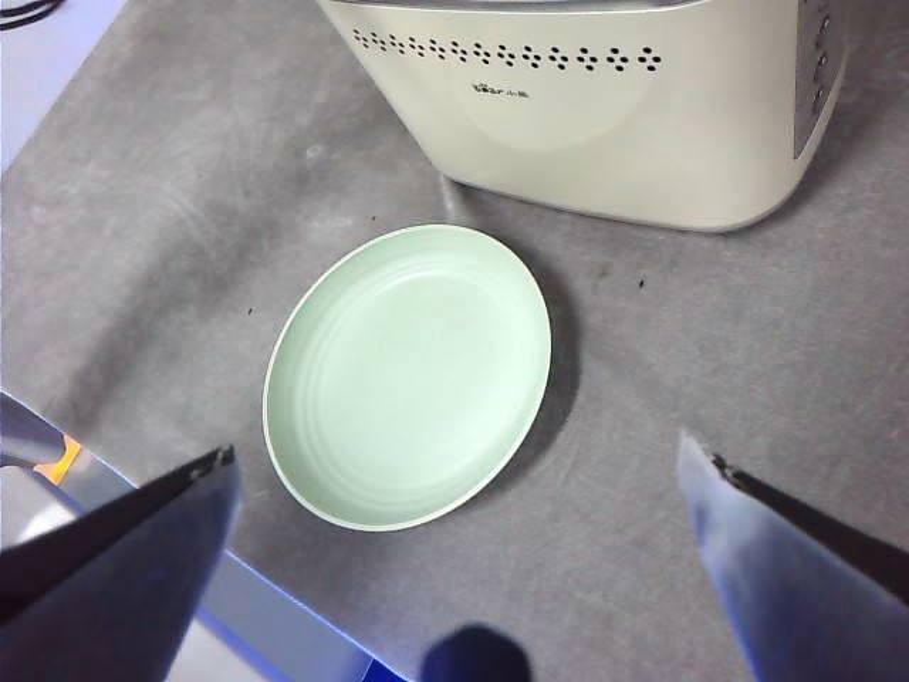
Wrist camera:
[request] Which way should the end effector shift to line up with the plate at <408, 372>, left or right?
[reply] Left.
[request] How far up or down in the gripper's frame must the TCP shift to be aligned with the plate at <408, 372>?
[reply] Down 9.7 cm.
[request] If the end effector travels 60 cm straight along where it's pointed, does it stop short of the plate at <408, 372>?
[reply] No.
